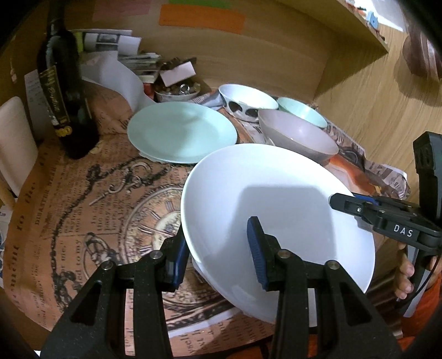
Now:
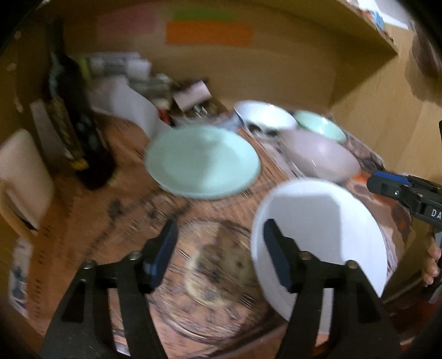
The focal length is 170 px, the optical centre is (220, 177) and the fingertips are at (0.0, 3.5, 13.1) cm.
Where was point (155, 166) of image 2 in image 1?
[136, 135]
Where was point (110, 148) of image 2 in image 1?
[94, 118]
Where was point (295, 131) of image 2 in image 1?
[275, 112]
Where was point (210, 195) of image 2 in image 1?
[186, 163]
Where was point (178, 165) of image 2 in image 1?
[159, 135]
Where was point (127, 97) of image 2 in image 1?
[116, 71]
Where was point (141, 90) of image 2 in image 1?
[130, 65]
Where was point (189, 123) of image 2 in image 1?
[173, 98]
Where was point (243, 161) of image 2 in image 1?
[221, 136]
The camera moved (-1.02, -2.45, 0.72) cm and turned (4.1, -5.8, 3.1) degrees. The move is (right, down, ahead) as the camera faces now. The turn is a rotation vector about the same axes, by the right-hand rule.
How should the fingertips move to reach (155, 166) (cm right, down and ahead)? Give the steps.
Same point in image 1: (136, 135)
Lens distortion: too large to triangulate
Depth ≈ 24.3 cm
Right of the camera ≈ -9.8 cm
Down from the camera ≈ -1.7 cm
Offset = (right, down, depth) − fingertips = (-9.8, -1.7, 24.3) − (0.0, 3.5, 13.1) = (-9.8, -5.2, 11.2) cm
Between the fingers? no
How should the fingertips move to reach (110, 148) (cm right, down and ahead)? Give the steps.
Same point in image 1: (94, 118)
Lens distortion: too large to triangulate
Depth ≈ 23.9 cm
Right of the camera ≈ -18.6 cm
Down from the camera ≈ -5.0 cm
Offset = (right, down, depth) − fingertips = (-18.6, -5.0, 23.9) − (0.0, 3.5, 13.1) = (-18.6, -8.5, 10.8) cm
Between the fingers? no
